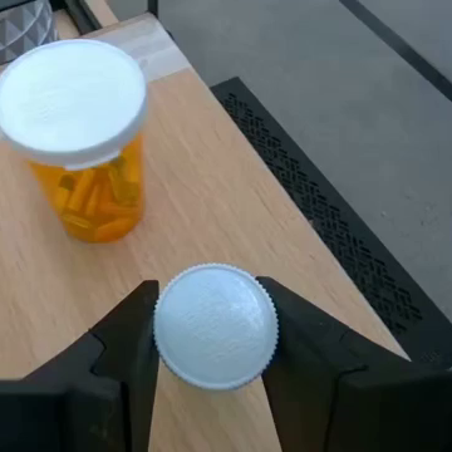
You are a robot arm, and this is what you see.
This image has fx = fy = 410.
**Question:** Tell me the distance from the viewpoint to the orange bottle at <82, 141>. Answer in centimeters.
**Answer:** 10.8

**Question:** Would a 4.8cm slot accommodate the small white-capped bottle at <216, 324> widthwise? Yes or no?
**Answer:** Yes

